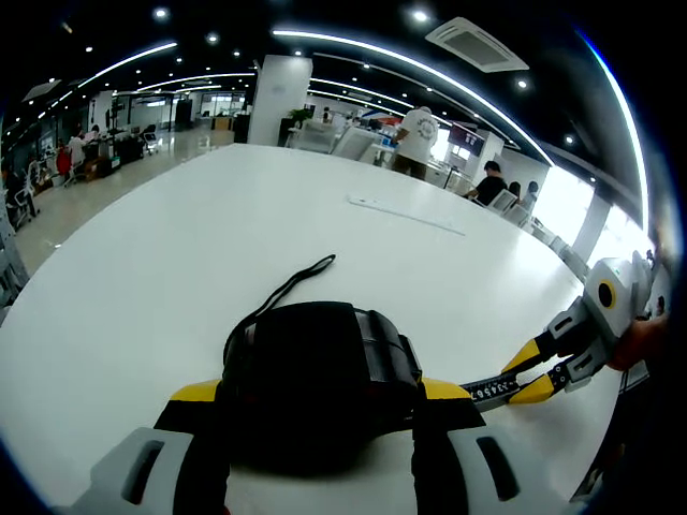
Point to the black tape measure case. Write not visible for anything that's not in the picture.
<318, 381>
